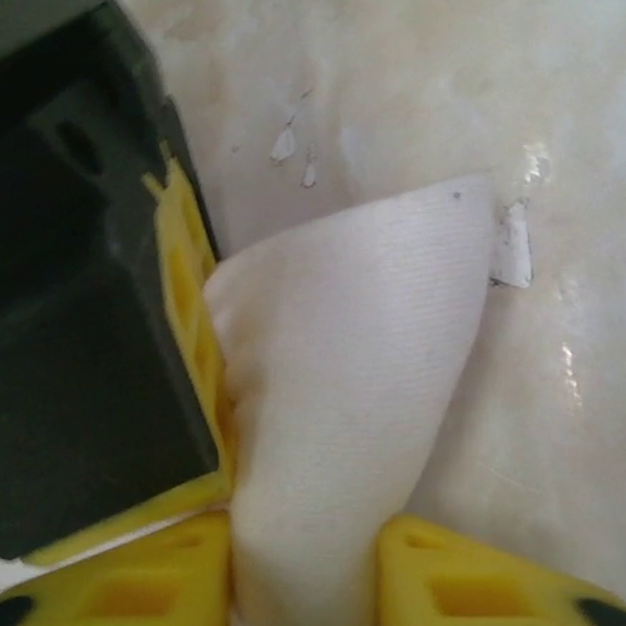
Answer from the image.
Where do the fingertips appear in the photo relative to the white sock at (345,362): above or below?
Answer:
below
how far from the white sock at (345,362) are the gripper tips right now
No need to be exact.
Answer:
33 mm
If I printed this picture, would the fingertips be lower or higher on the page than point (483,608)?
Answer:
higher
